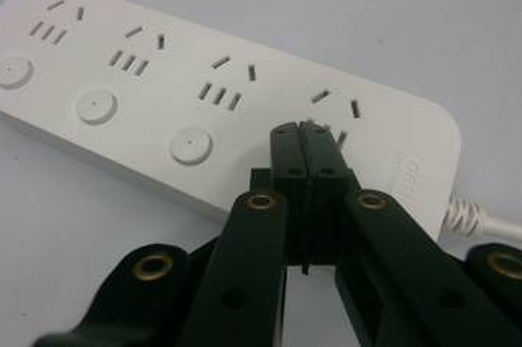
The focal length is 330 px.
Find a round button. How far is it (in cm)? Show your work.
Location: (190, 147)
Endpoints: (172, 155), (209, 137)
Apparent size = √((209 - 172)² + (155 - 137)²) = 41 px
Real size ≈ 1.4 cm
Depth = focal length × real size / apparent size = 330 × 1.4 / 41 = 11.3 cm
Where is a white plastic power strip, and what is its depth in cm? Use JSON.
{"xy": [159, 96], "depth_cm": 12.5}
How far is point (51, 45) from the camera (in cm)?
13.6
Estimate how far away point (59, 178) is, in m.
0.148
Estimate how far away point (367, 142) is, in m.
0.114
